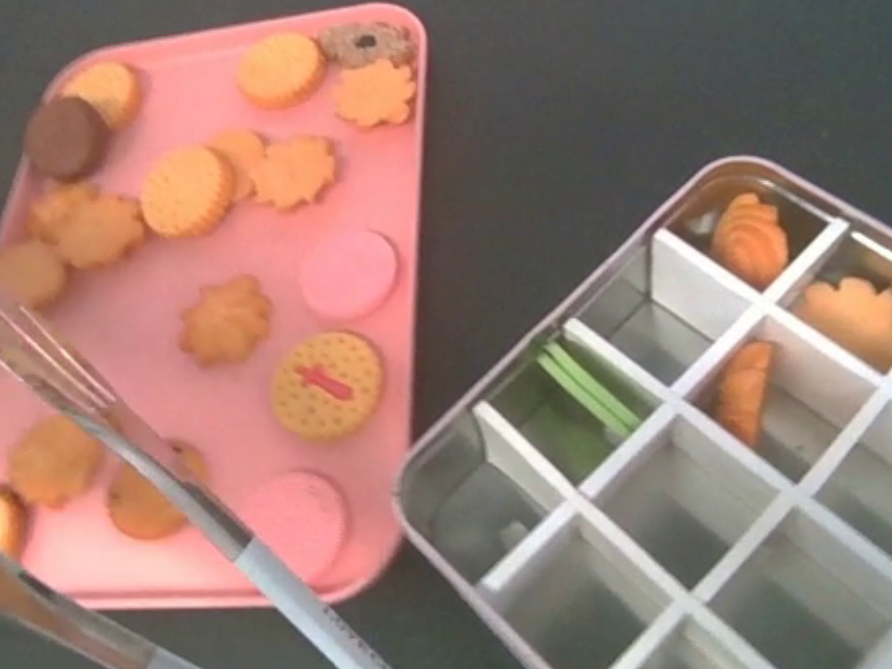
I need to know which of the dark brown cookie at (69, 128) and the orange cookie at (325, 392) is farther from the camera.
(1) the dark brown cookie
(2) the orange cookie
1
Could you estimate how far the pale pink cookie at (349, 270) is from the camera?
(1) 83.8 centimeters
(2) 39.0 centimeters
2
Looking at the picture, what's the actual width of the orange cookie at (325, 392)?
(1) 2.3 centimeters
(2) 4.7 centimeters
2
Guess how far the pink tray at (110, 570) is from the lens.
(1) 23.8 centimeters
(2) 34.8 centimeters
2
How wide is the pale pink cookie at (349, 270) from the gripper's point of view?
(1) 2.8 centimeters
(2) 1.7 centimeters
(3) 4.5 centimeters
3
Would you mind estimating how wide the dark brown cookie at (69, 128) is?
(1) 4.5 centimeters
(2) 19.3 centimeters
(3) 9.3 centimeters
1
